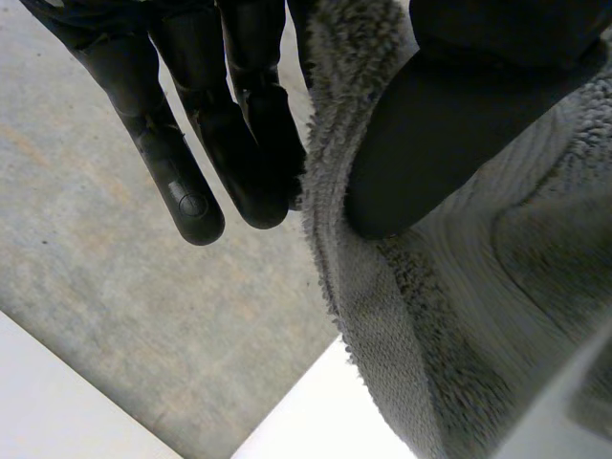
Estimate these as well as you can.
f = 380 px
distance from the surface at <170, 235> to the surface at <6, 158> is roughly 284 millimeters
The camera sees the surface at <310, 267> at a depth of 651 millimeters.
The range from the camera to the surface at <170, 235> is 625 millimeters.
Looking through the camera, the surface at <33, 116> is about 597 millimeters away.
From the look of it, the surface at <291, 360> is 650 millimeters from the camera.
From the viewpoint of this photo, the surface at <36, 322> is 610 millimeters away.
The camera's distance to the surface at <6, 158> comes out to 595 millimeters.
